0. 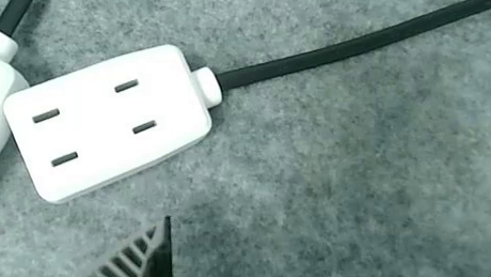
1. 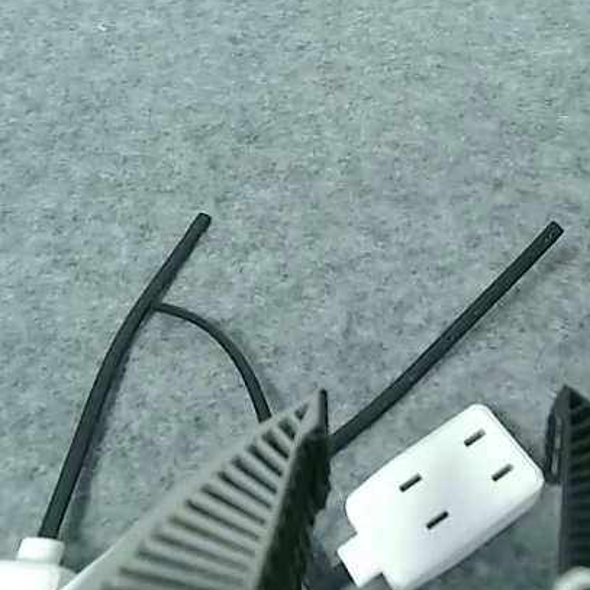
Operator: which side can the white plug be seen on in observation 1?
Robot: right
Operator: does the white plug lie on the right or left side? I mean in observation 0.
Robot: left
